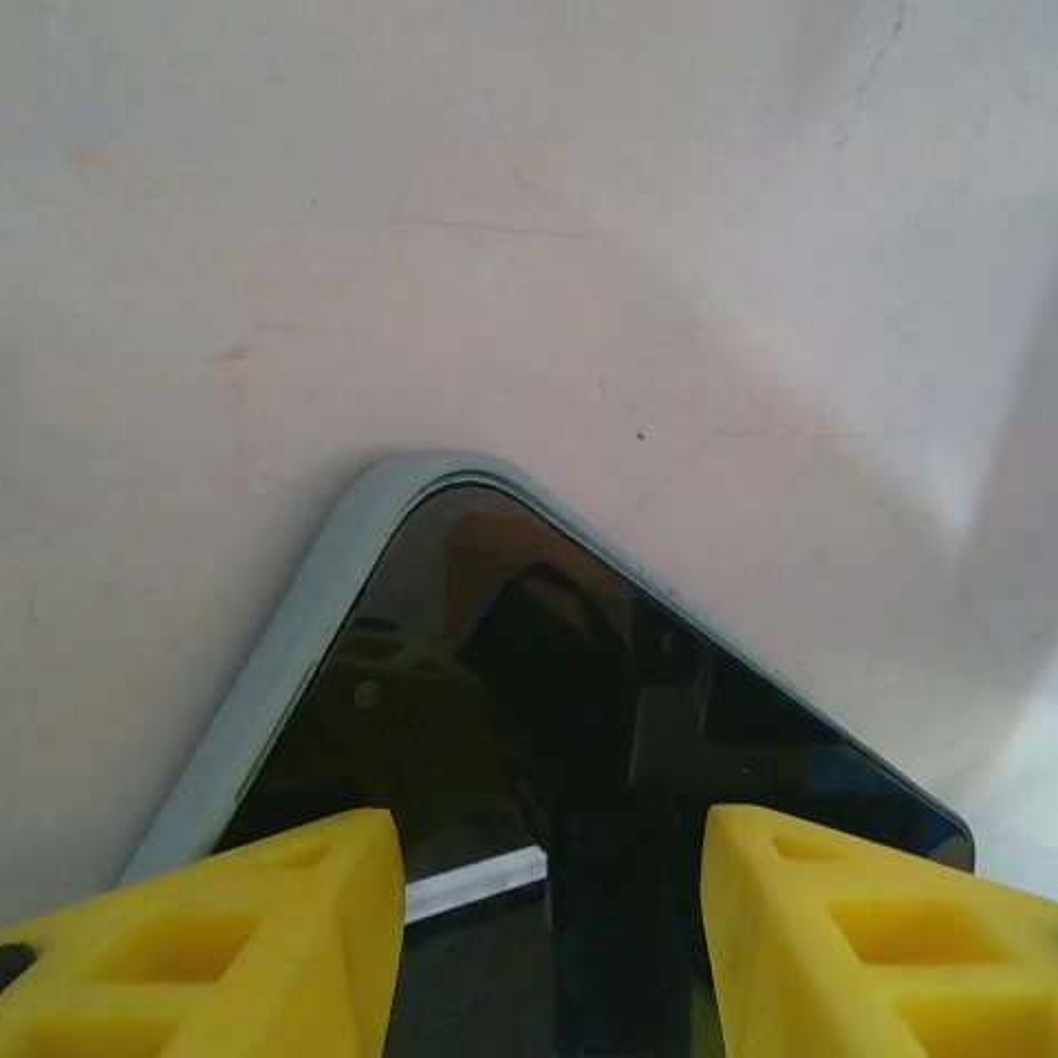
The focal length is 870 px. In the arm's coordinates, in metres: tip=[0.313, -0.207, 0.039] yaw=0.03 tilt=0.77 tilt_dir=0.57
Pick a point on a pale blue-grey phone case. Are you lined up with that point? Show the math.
Pale blue-grey phone case: pixel (285, 657)
Going straight down, the gripper lands at: (477, 813)
Offset right in the image ≈ -0.022 m
Offset up in the image ≈ 0.023 m
Image right, in the arm's axes = (cos(yaw), sin(yaw)) = (cos(0.03), sin(0.03)) = (1.000, 0.030)
Image up, in the arm's axes = (-sin(yaw), cos(yaw)) = (-0.030, 1.000)
Move = offset right × image right + offset up × image up = -0.022 × (1.000, 0.030) + 0.023 × (-0.030, 1.000) = (-0.023, 0.022) m
Target = tip + move = (0.313, -0.207) + (-0.023, 0.022) = (0.290, -0.185) m
Distance to move = √((-0.023)² + 0.022²) = 0.032 m
Lined up (within 0.02 m)? 0.032 ≥ 0.02, so no
